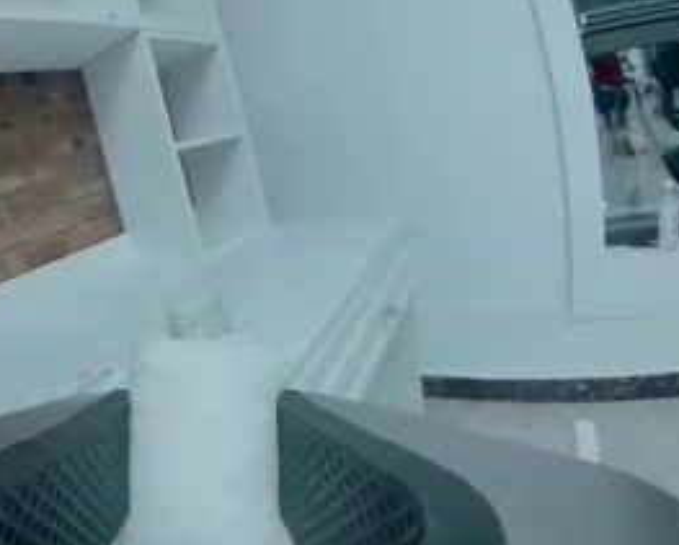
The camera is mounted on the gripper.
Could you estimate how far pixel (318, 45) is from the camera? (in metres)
1.016 m.
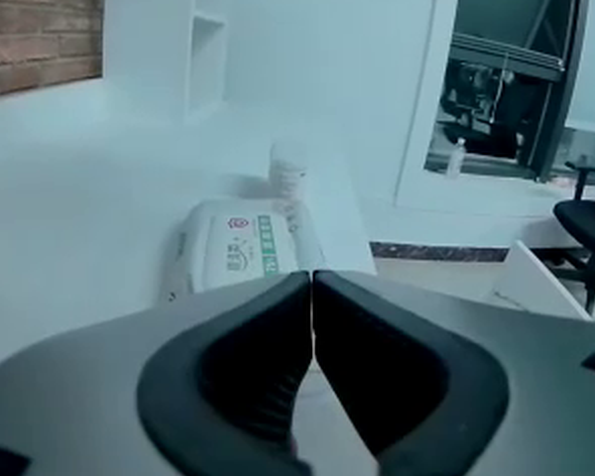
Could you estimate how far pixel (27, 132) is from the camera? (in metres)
0.392 m.
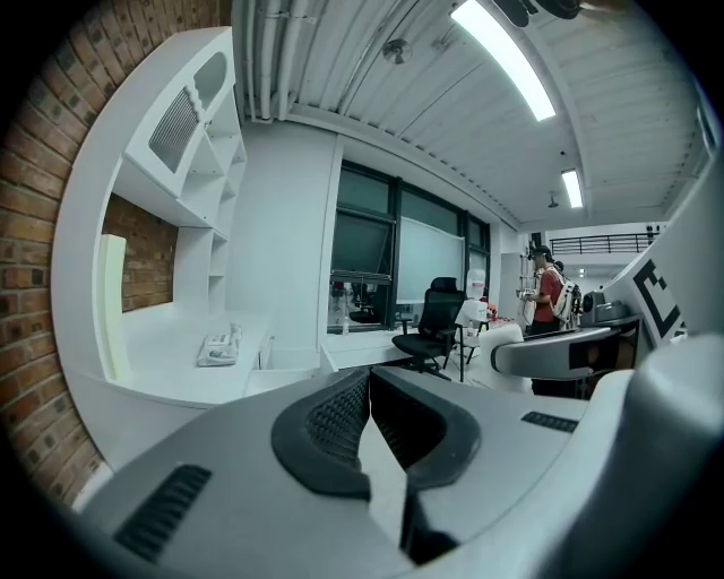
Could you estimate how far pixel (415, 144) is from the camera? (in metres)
1.756 m.
